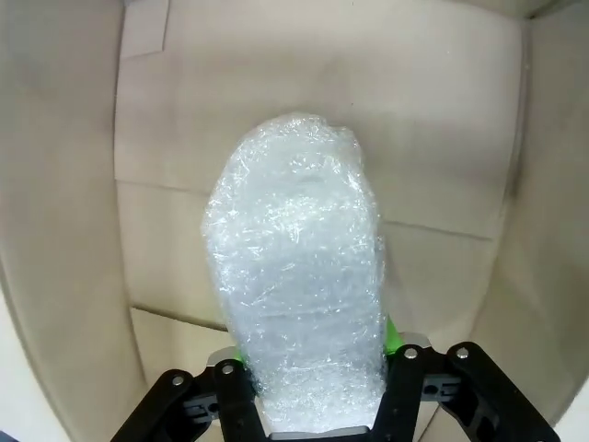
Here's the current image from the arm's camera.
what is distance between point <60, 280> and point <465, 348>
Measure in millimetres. Straight line: 206 mm.
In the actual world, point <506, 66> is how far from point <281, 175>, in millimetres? I get 139 mm.
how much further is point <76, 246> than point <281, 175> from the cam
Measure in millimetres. Close to 78 mm.
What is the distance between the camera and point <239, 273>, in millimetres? The depth is 99 mm.
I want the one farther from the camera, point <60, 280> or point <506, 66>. Point <60, 280> is farther.
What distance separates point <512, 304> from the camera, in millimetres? 143 mm.
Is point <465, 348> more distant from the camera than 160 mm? no
